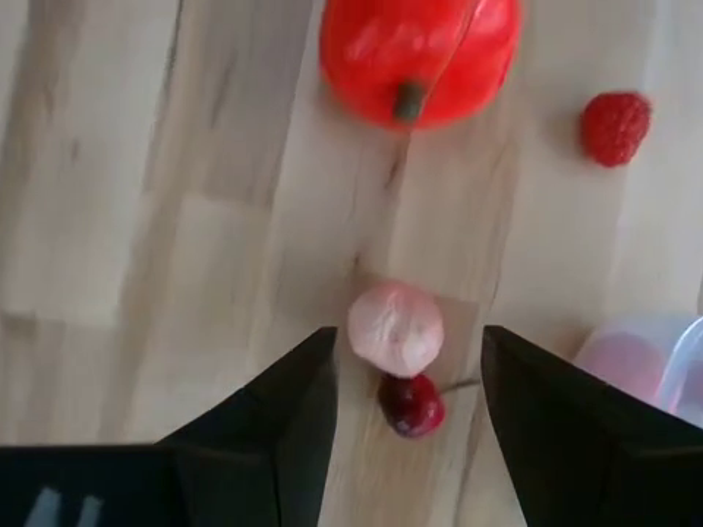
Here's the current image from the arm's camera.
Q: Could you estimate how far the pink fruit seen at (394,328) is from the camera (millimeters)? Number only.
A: 149
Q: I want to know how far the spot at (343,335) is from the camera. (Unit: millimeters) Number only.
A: 173
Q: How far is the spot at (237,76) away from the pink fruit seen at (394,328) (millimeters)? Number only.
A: 102
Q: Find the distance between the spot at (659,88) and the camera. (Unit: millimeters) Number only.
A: 187
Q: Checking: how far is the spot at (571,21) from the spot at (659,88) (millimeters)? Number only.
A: 46
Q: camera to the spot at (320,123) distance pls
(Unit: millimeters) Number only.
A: 170
